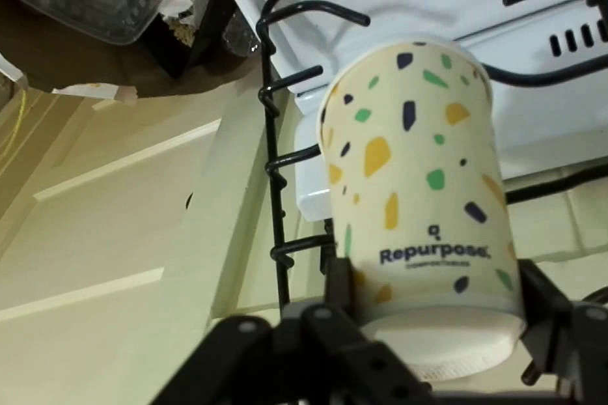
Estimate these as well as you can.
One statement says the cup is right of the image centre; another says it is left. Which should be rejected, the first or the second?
The second.
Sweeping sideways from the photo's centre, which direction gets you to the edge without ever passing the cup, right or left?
Left.
